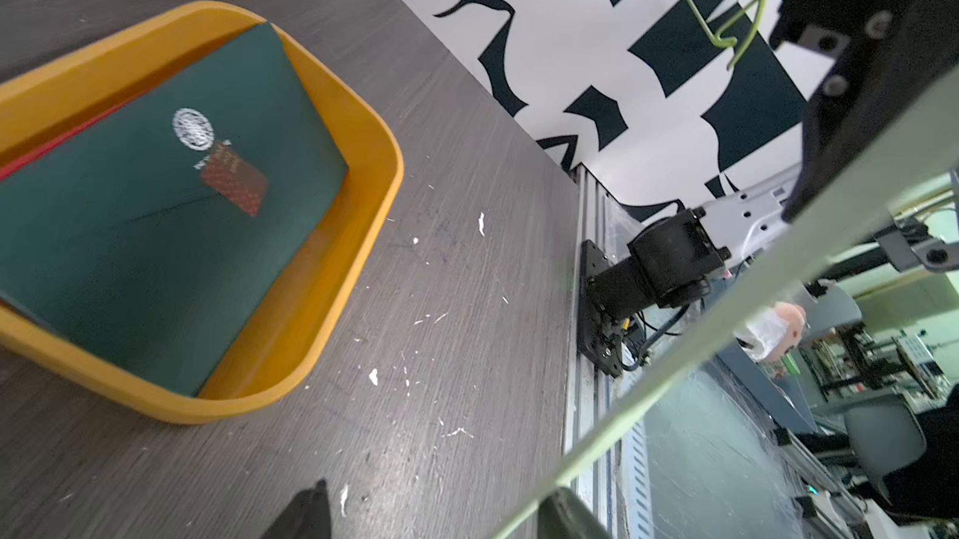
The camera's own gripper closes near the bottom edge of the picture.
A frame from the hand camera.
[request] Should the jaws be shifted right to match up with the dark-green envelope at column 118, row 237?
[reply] Nope.
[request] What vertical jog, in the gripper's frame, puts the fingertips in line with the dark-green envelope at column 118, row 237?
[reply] 0.027 meters up.
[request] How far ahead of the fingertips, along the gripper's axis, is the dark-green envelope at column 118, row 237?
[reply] 0.103 meters.
